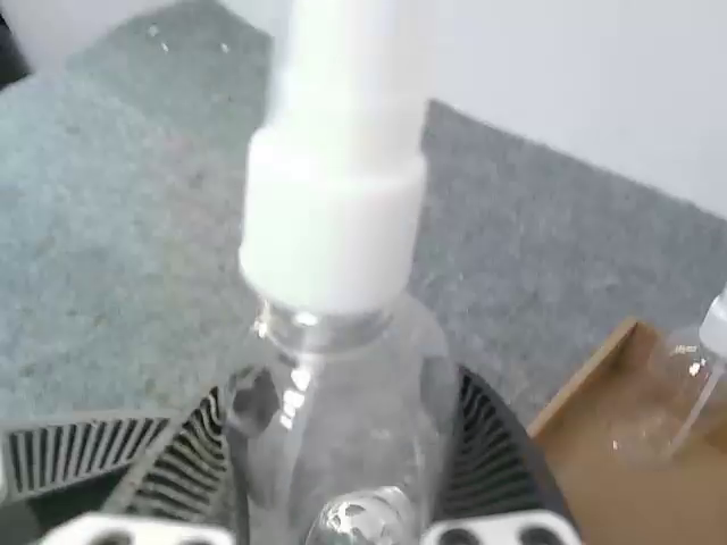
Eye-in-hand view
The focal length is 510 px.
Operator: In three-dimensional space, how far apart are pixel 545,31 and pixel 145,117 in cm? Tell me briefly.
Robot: Estimated: 40.1 cm.
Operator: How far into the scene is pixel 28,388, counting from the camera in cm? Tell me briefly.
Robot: About 35.2 cm from the camera.
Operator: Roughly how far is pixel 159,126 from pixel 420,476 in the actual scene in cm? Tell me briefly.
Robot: roughly 50.8 cm
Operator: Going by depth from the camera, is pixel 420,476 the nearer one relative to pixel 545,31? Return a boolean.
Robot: True
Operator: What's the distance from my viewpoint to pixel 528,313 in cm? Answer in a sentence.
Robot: The camera is 39.7 cm from pixel 528,313.
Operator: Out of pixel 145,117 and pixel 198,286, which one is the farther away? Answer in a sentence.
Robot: Pixel 145,117 is further.
